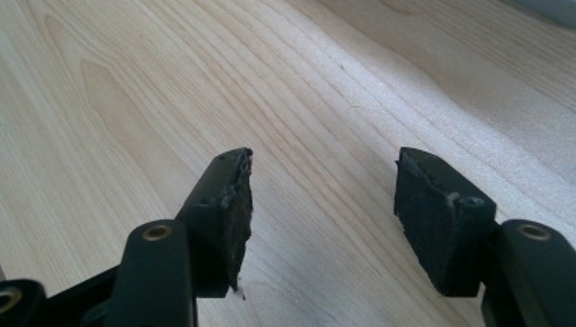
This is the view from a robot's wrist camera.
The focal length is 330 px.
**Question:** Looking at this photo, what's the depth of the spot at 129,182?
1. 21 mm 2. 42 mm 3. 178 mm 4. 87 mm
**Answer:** 3

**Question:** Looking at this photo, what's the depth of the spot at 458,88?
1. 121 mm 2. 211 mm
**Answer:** 1

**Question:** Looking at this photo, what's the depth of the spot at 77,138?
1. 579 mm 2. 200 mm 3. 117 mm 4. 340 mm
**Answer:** 2

